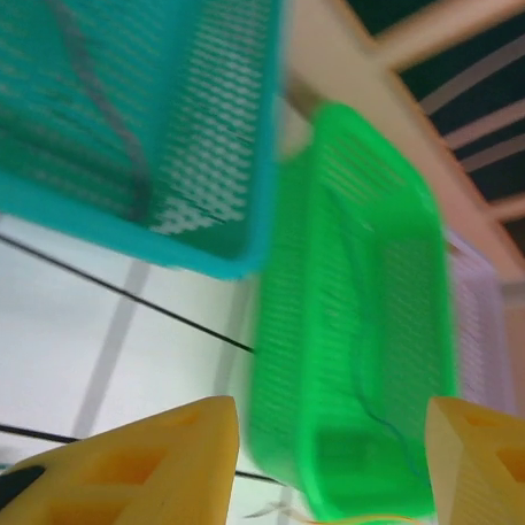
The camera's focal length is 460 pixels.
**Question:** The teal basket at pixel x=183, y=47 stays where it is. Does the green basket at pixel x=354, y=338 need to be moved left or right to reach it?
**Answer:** left

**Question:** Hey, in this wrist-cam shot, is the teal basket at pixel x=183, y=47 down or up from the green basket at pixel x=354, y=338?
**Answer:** up

